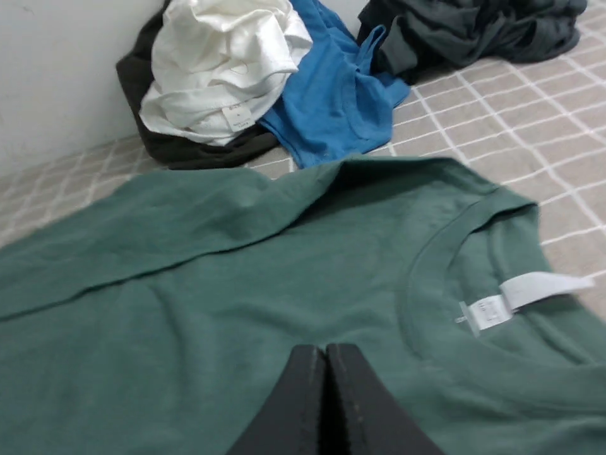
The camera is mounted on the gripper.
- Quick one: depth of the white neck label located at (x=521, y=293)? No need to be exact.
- 13 in
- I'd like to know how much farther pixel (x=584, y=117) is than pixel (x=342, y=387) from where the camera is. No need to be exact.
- 15 in
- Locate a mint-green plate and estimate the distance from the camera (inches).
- No mint-green plate in view, so I can't say.
